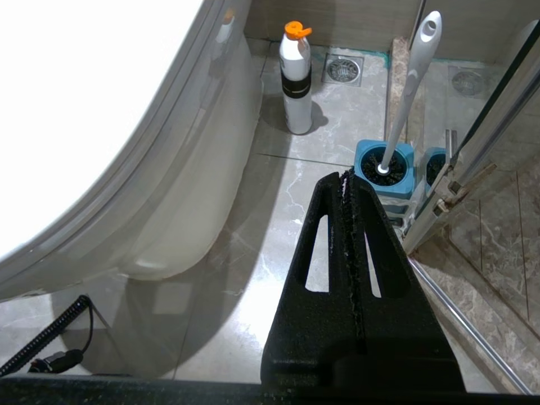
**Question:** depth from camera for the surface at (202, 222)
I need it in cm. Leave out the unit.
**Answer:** 66.9

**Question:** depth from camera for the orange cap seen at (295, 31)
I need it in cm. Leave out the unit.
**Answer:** 59.6

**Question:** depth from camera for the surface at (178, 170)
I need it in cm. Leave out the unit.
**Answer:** 47.0

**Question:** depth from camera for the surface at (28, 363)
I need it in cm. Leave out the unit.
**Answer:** 68.2

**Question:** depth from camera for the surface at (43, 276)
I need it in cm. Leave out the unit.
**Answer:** 35.4

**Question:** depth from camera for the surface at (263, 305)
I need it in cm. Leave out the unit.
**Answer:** 68.8

